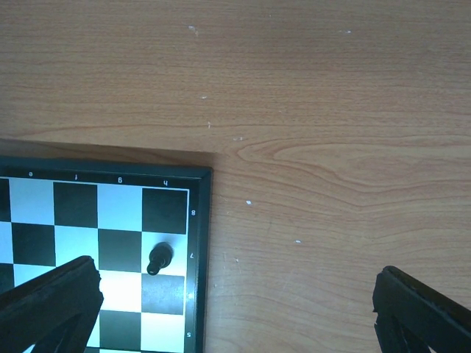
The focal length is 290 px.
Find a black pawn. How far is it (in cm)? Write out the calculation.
Pixel: (160, 255)
Edges: (151, 251), (166, 266)
Span in pixels = sqrt((166 - 151)^2 + (266 - 251)^2) = 21 px
True span: about 1.5 cm
Depth = focal length * true span / span in pixels = 290 * 1.5 / 21 = 20.7 cm
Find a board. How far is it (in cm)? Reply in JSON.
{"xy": [66, 209], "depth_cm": 20.2}
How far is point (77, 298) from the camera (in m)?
0.08
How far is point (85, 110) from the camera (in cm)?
20.8
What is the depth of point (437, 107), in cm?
20.2
